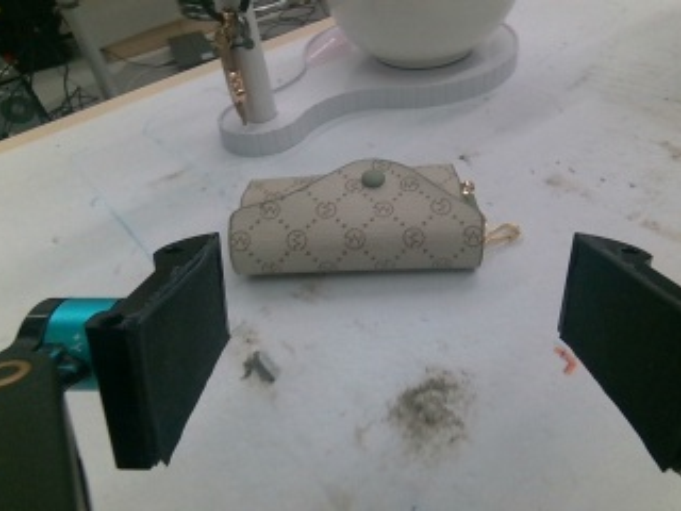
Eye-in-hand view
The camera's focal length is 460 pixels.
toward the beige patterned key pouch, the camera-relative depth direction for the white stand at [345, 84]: closer
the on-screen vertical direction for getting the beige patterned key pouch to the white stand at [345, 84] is up
